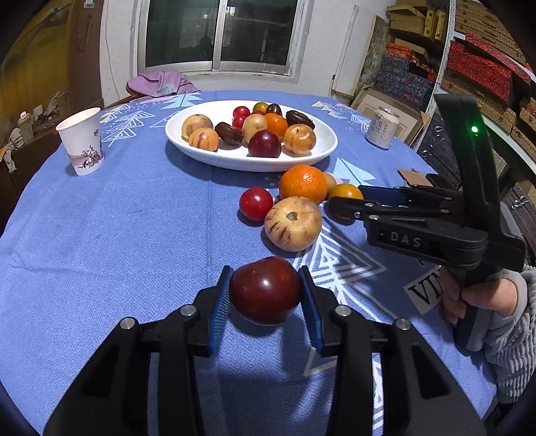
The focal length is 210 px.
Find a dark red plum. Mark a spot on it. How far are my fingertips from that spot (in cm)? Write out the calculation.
Where the fingertips would meet: at (264, 274), depth ≈ 13.1 cm
Dark red plum: at (265, 290), depth ≈ 9.3 cm
Ahead = object depth - fingertip depth = 9.3 - 13.1 = -3.8 cm
Right of the fingertips ≈ 0.1 cm
Down from the fingertips ≈ -0.2 cm
Total distance = √(ahead² + right² + down²) = √((-3.8)² + 0.1² + (-0.2)²) = 3.8 cm
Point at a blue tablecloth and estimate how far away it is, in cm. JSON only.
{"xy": [117, 228], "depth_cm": 15.8}
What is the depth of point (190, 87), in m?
0.849
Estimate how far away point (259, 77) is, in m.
1.177
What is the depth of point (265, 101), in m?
0.485
